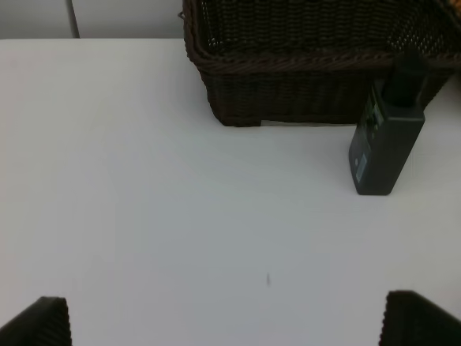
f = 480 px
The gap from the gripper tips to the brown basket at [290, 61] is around 37.4cm.
